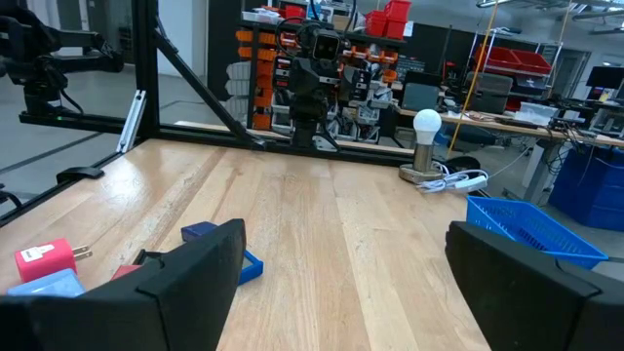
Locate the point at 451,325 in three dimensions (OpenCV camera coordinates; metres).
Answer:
(0.142, 0.152, 0.320)

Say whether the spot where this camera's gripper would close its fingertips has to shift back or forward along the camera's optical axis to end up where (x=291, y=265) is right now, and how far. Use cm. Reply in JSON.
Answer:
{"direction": "forward", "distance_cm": 26.8}

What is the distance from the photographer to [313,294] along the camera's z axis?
336 mm

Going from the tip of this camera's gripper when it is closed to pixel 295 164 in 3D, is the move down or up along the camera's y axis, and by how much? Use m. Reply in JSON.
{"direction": "up", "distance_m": 0.047}

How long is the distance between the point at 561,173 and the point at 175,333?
11.695 feet

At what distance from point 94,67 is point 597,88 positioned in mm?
4863

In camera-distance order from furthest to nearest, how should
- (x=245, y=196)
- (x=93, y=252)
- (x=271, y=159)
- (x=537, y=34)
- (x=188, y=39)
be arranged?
(x=188, y=39) > (x=537, y=34) > (x=271, y=159) > (x=245, y=196) > (x=93, y=252)

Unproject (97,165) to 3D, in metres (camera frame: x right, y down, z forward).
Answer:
(-0.384, -0.021, 0.557)

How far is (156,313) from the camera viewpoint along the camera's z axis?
5.7cm

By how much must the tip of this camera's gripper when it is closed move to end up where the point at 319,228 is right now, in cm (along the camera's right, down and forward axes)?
(-0.1, 5.7, 35.4)

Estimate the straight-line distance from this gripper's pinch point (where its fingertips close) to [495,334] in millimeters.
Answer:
52

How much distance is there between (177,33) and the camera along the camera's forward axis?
4.97m

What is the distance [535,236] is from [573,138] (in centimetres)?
246.1

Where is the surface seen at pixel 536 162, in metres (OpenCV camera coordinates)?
(2.169, -0.144, 3.028)

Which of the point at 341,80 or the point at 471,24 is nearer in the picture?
the point at 341,80

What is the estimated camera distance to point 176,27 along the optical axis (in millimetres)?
4945

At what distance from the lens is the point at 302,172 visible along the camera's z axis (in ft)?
2.17

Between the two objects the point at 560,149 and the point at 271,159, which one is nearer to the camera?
the point at 271,159

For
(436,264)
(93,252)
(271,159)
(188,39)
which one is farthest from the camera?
(188,39)

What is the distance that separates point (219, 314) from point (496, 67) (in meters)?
4.17

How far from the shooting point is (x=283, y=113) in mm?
2238

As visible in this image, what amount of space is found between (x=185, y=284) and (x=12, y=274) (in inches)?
14.59

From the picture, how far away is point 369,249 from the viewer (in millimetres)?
428

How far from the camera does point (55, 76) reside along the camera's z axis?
0.69 m

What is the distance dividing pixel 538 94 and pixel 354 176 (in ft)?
12.25

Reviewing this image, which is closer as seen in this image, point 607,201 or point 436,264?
point 436,264

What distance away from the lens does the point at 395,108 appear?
232.3 centimetres
